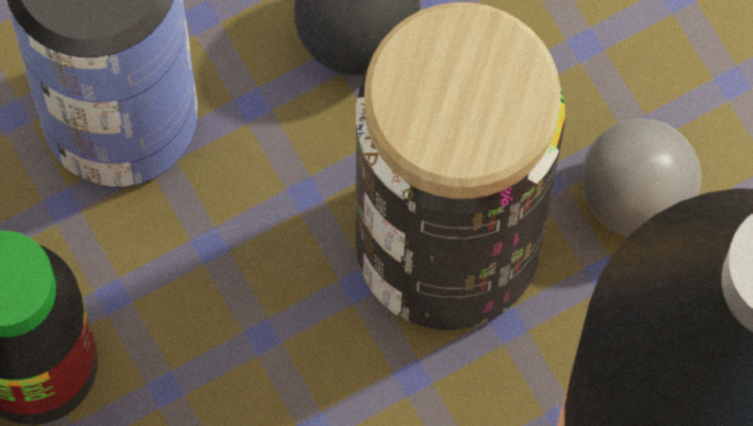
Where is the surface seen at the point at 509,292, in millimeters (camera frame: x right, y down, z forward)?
(43, 26, 1047)

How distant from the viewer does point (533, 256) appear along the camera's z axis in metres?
1.04

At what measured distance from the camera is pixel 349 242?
3.548 ft

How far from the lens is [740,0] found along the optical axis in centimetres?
110.9

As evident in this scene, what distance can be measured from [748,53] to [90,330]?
0.814 feet

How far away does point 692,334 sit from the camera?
788 mm

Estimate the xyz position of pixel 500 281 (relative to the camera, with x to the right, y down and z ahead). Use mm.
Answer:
(40, 22, 1026)

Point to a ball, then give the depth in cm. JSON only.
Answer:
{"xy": [638, 173], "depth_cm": 104.8}

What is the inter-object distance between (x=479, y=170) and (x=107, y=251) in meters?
0.20

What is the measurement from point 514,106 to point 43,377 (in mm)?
183

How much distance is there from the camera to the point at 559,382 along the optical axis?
1.07 meters

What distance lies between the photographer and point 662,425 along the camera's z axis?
80.7 centimetres

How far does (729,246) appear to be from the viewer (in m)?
0.79

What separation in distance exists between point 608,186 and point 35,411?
20.1 cm

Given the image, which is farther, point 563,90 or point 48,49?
point 563,90

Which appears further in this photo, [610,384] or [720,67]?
[720,67]

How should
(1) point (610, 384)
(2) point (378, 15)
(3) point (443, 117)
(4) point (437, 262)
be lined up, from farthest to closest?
(2) point (378, 15) → (4) point (437, 262) → (3) point (443, 117) → (1) point (610, 384)

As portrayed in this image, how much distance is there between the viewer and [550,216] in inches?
42.70
